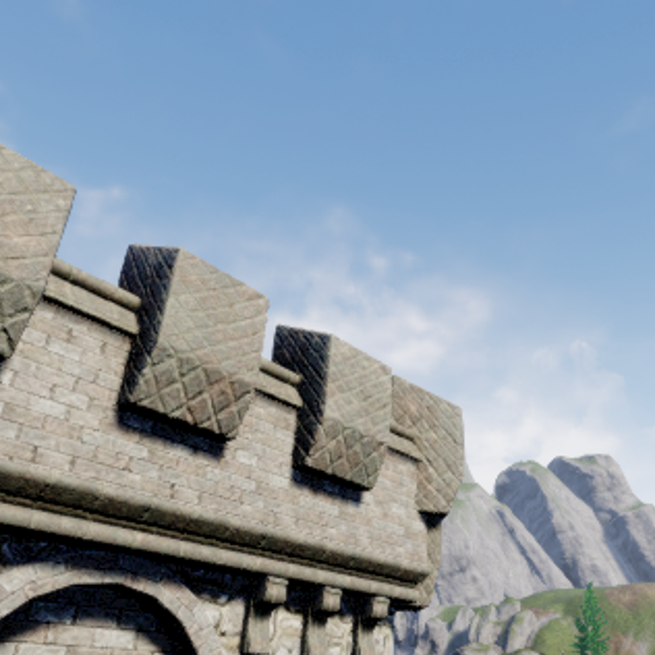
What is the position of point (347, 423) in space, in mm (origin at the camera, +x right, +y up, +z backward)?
(299, -1293, -8792)

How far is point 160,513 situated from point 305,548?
7.04 ft

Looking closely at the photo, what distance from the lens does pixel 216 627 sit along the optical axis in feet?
25.4

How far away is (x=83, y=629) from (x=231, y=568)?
156cm

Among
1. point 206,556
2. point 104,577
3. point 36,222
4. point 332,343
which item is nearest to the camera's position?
point 36,222

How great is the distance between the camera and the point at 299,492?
8560mm

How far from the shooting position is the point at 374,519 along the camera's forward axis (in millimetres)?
9479

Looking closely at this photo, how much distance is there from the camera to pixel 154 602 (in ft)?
24.0

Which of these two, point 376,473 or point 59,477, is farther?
point 376,473

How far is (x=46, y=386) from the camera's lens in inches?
258

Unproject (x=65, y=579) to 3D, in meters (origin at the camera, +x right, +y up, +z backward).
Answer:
(-2.46, -2.42, -6.60)

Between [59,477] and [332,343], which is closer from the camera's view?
[59,477]

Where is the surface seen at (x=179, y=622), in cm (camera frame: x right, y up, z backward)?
(-157, -323, -739)

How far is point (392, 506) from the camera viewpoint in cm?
986

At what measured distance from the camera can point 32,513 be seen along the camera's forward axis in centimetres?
624

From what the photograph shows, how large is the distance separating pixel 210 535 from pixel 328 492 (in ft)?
6.41

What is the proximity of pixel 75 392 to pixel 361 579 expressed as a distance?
4.74 m

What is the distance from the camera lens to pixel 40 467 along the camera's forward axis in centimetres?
631

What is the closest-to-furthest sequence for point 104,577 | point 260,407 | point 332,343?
point 104,577
point 260,407
point 332,343

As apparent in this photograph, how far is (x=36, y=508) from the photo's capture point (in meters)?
6.33

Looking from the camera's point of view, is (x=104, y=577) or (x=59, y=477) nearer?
(x=59, y=477)

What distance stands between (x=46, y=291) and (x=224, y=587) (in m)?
3.94

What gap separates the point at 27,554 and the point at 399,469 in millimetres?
5389
